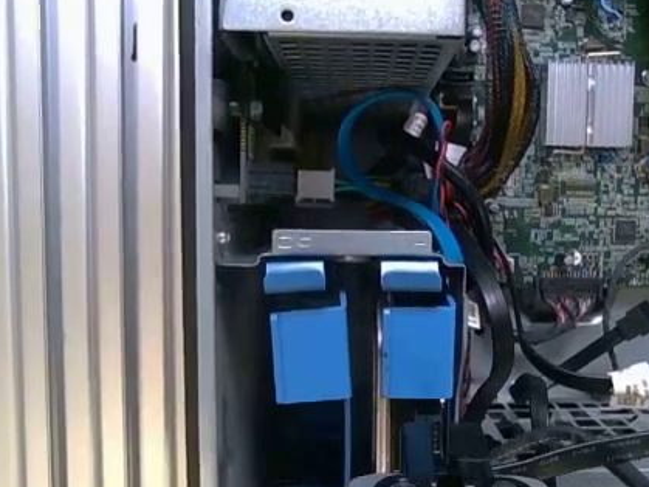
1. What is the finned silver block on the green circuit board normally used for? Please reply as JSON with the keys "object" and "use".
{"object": "heatsink", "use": "drawing heat away from a chip to keep it cool"}
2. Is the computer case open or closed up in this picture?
The case is open, with its cables and circuit board exposed.
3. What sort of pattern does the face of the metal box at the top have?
A grid of small holes
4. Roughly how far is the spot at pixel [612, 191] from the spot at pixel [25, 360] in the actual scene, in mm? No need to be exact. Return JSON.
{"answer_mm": 315}
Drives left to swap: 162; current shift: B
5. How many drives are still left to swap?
162 drives
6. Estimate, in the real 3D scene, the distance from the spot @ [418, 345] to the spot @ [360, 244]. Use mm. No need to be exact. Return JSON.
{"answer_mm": 33}
